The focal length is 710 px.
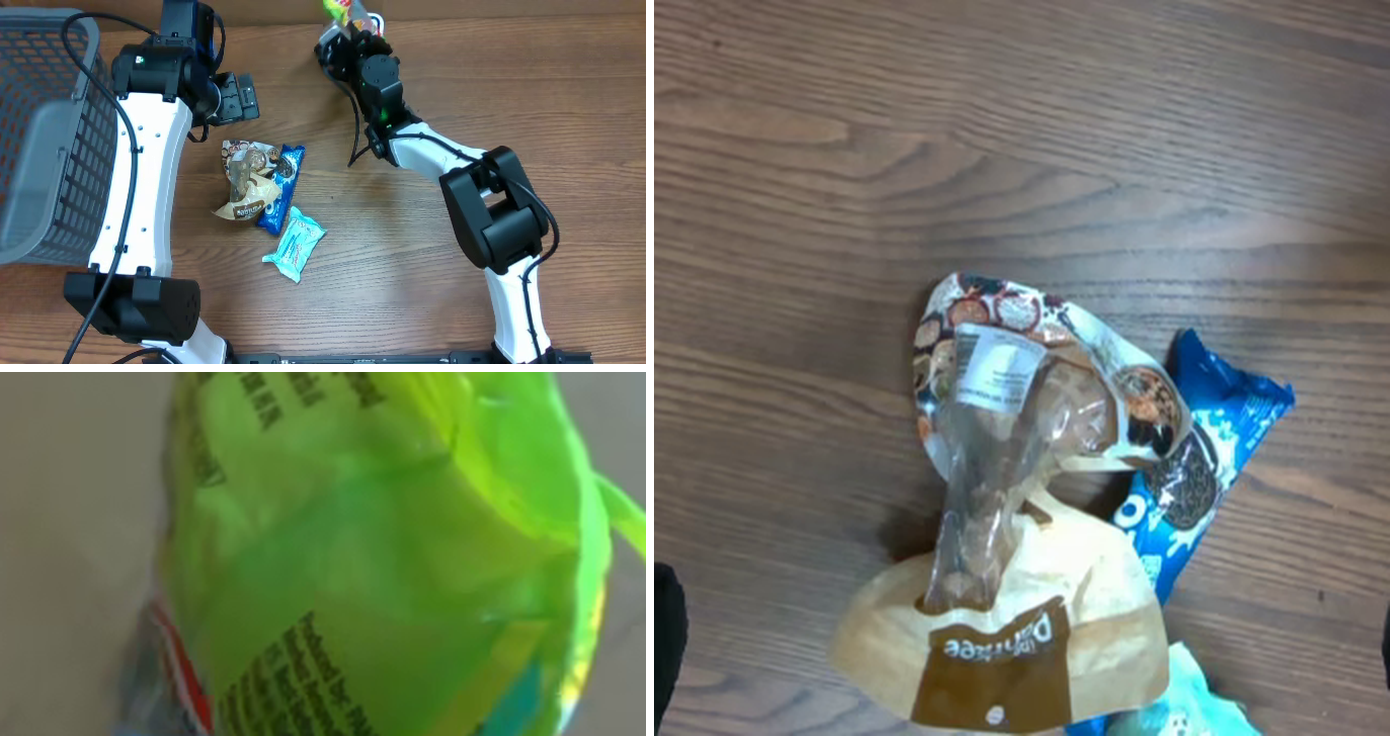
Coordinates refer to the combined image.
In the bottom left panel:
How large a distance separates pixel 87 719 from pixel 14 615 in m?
0.06

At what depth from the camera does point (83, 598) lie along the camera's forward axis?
11.71 inches

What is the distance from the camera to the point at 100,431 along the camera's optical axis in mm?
281

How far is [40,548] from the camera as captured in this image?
0.30 metres

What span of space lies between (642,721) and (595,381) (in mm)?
128

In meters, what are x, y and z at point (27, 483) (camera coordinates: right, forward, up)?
(-0.126, 0.290, 0.030)

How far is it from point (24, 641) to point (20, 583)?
0.03m

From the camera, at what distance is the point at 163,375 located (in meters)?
0.27

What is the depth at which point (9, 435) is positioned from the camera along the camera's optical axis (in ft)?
0.94

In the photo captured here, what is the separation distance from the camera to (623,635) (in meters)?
0.27

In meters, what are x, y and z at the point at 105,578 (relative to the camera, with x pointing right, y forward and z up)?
(-0.093, 0.294, -0.010)

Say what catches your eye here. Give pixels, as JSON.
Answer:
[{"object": "green packet", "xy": [369, 574]}]

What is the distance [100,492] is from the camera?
28.6cm

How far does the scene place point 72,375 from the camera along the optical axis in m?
0.28
